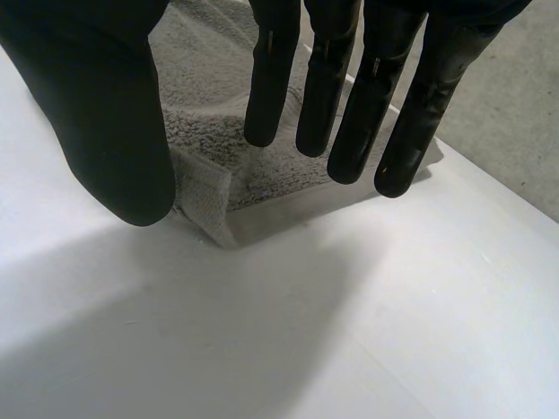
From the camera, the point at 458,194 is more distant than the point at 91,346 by twenty-seven centimetres.
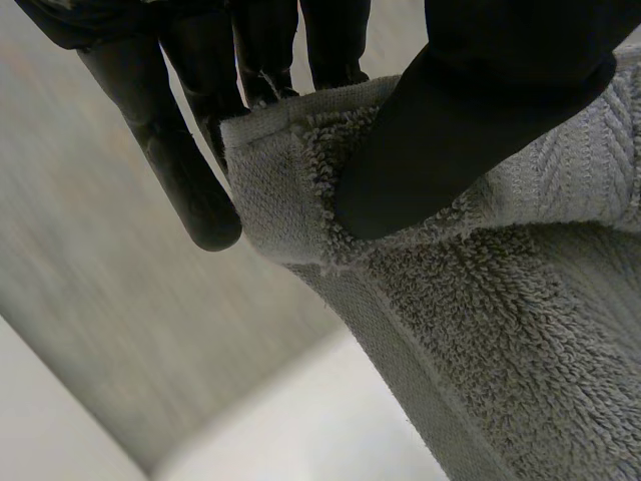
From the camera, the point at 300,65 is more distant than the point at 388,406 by twenty-one centimetres.
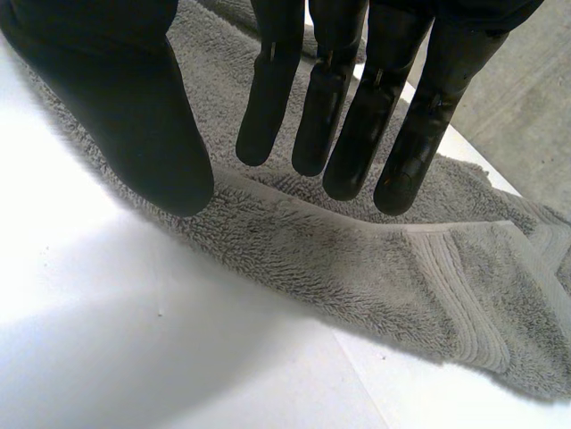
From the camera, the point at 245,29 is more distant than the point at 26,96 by twelve centimetres.
